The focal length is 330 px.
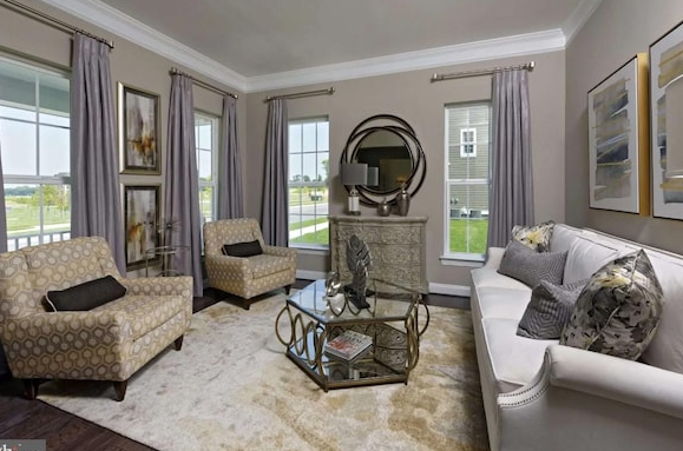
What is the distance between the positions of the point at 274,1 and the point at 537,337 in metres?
3.13

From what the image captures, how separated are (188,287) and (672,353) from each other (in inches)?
106

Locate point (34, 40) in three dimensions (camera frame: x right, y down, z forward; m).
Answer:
(-2.34, -1.42, 2.51)

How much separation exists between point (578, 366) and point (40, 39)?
3.91m

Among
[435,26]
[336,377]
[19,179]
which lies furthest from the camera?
[435,26]

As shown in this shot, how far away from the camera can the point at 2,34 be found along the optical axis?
2.33 metres

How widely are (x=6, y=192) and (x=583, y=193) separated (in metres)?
4.78

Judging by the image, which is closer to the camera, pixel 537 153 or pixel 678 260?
pixel 678 260

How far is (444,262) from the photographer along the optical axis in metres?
3.97

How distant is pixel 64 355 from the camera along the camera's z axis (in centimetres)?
189

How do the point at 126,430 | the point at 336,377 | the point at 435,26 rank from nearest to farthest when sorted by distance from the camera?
the point at 126,430 < the point at 336,377 < the point at 435,26

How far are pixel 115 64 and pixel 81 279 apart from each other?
2.06 meters

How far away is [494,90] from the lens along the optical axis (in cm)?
353

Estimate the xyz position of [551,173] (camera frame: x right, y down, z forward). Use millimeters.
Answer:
(2225, -552, 3490)

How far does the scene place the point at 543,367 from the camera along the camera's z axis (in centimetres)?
114

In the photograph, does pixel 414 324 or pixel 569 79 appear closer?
pixel 414 324

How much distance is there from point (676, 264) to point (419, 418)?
1.35m

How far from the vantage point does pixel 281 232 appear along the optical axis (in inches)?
180

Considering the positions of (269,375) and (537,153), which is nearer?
(269,375)

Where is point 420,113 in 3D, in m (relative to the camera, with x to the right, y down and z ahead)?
(0.95, -1.35, 3.93)

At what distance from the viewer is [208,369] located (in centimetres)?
231

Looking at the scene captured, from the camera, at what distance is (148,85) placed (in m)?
3.42

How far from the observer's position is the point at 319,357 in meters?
2.09
